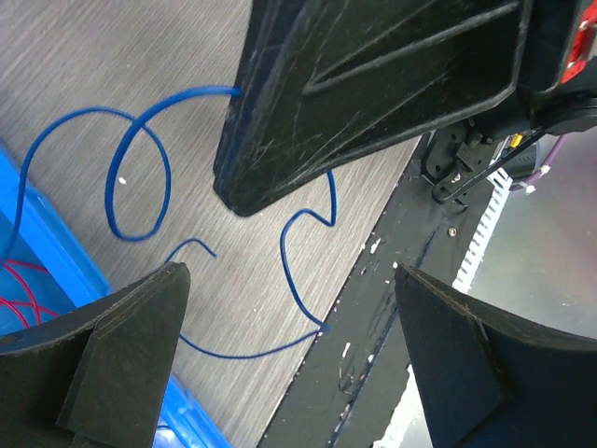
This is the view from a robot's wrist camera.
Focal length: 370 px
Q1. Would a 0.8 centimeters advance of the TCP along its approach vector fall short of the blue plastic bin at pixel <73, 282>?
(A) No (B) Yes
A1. B

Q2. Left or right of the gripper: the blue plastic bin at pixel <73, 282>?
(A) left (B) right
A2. A

